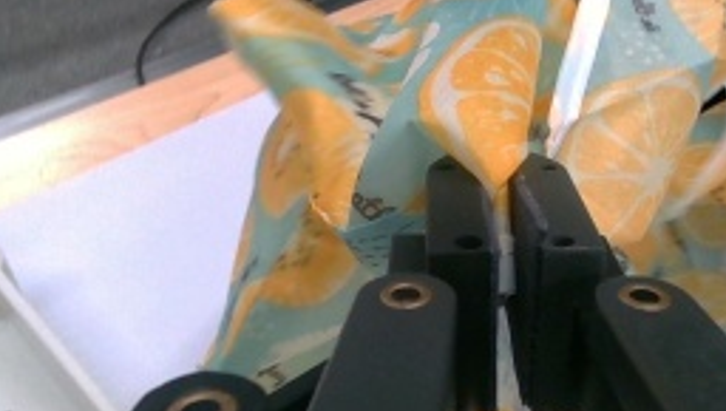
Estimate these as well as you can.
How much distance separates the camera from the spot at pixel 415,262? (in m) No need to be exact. From where the picture was taken, the spot at pixel 415,262 is about 0.09 m away.
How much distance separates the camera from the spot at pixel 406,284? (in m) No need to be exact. From where the picture was taken, the spot at pixel 406,284 is about 0.08 m away.
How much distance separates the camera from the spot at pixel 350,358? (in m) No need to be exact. From where the picture was taken, the spot at pixel 350,358 is about 0.07 m away.
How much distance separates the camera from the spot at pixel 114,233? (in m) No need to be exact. From where the picture was taken, the spot at pixel 114,233 is about 0.34 m away.
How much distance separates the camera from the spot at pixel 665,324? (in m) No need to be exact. From where the picture was taken, the spot at pixel 665,324 is about 0.07 m away.
